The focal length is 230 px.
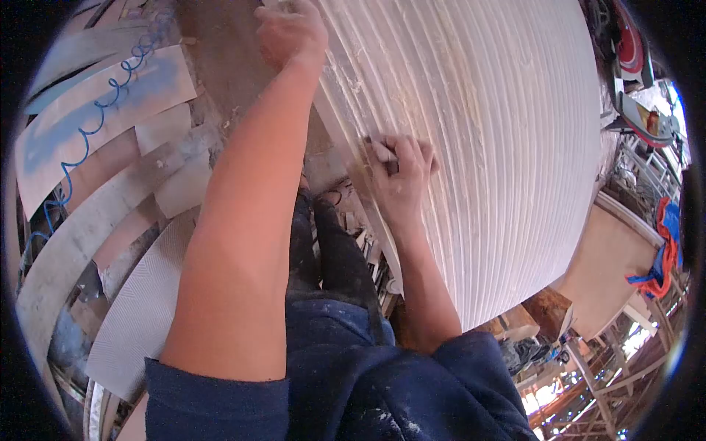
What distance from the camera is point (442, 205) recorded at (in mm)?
386

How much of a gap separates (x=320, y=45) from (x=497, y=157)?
342 millimetres

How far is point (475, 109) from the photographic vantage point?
0.29m

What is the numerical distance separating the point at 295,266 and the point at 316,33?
1.640ft

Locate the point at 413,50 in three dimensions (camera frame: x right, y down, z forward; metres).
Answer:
(0.084, -0.237, 0.240)

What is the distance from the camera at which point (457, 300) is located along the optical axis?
0.57 metres

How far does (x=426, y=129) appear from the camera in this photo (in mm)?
307

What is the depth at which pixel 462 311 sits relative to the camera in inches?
24.50

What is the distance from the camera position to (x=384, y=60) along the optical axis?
9.73 inches

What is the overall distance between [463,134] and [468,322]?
665 millimetres

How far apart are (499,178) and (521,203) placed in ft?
0.36

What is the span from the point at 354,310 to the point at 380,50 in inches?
20.12

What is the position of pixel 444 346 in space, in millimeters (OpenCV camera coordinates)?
(138, 188, 284)

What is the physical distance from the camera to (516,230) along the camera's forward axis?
445 millimetres

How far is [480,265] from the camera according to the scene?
1.626 feet

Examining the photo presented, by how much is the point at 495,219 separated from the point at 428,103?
0.955 ft

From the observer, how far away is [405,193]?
0.915 ft

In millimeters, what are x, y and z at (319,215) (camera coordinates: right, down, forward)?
(-151, -25, 1022)
